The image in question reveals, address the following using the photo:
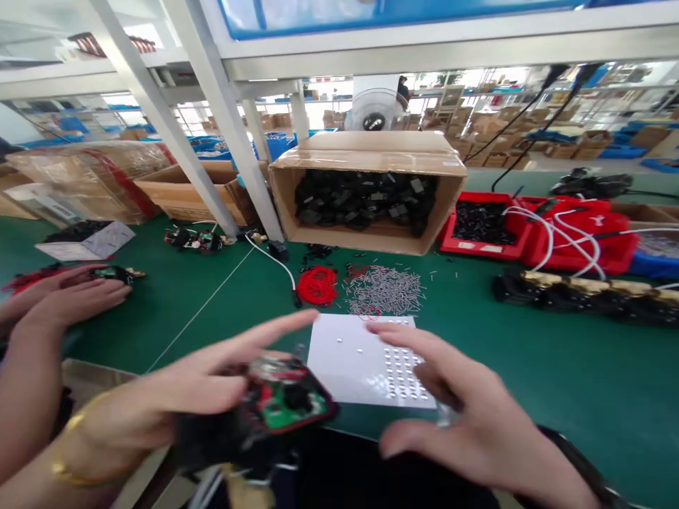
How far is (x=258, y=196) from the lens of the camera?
46.2 cm

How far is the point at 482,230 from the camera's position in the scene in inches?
22.39

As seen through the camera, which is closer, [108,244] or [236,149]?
[236,149]

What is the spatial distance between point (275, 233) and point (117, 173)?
0.550 metres

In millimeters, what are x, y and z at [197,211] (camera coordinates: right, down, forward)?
(-478, -192, 702)

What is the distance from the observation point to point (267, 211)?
1.663ft

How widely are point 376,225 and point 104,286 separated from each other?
66.9 centimetres

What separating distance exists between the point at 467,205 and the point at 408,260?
0.291m

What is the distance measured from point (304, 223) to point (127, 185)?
0.581 m

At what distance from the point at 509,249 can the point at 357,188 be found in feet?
1.401

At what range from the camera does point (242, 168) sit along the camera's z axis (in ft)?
1.312

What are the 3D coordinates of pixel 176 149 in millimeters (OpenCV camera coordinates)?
(-321, -276, 399)

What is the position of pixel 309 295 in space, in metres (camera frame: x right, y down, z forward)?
(-0.064, 0.113, 0.462)

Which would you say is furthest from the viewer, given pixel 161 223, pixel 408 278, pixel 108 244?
pixel 161 223

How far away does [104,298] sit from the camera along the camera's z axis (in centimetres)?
42.0

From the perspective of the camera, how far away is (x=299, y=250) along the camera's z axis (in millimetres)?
584

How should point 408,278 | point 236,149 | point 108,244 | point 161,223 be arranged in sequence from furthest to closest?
point 161,223, point 108,244, point 408,278, point 236,149

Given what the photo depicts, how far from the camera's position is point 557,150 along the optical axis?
13.810 ft

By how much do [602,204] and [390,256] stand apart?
503mm

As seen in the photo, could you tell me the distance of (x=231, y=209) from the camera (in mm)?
597

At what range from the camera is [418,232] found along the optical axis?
62.4 cm

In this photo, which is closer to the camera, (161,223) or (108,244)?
(108,244)
